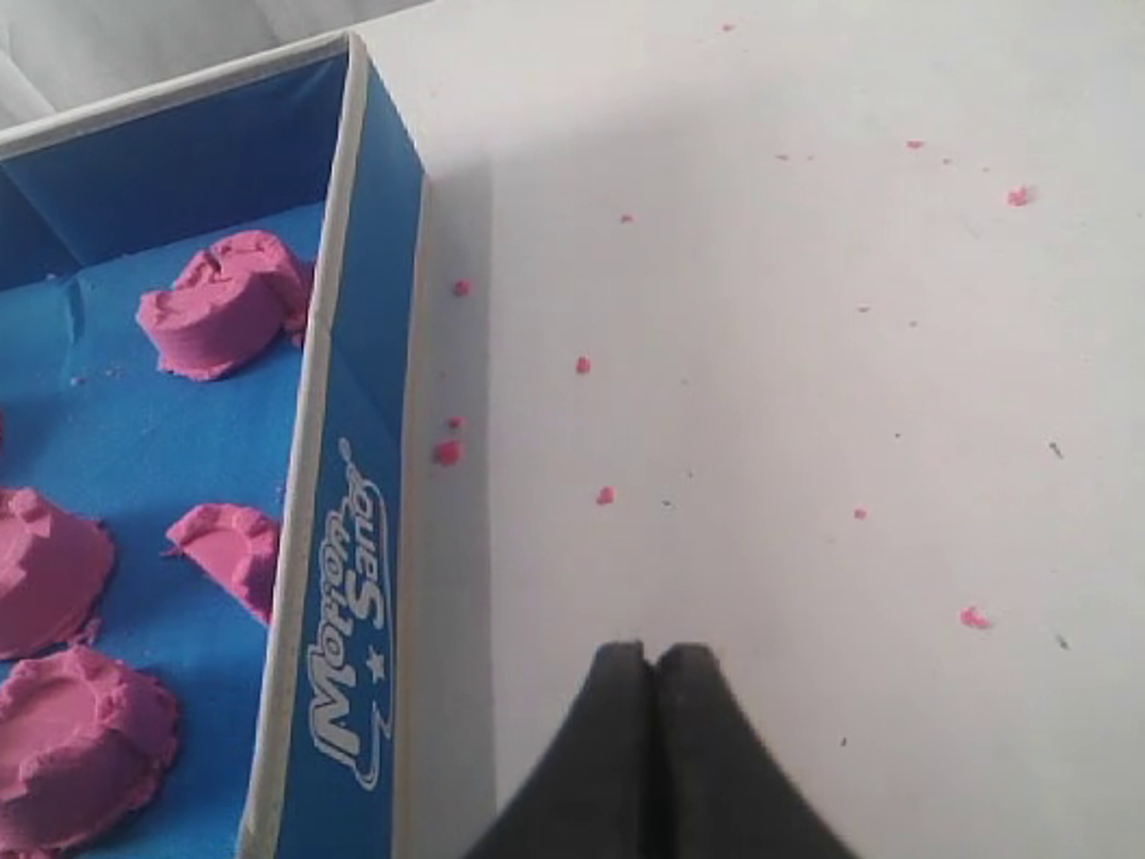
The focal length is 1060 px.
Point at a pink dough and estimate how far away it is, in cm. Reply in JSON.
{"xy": [68, 747], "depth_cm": 35.2}
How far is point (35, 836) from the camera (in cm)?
35.5
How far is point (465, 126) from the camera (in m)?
0.605
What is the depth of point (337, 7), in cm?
78.2
